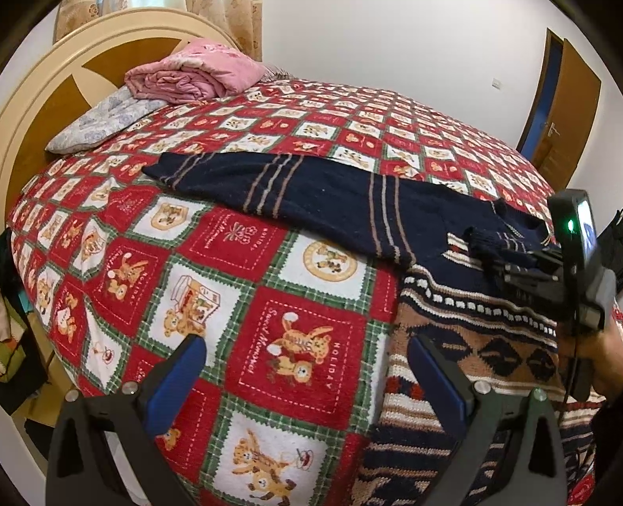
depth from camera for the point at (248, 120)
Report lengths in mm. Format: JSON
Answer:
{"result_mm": 528}
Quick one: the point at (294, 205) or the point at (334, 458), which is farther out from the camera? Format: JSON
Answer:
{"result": "point at (294, 205)"}
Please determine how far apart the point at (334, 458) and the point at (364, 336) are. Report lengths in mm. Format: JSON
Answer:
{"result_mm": 102}
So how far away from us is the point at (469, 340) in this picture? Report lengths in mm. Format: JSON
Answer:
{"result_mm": 175}
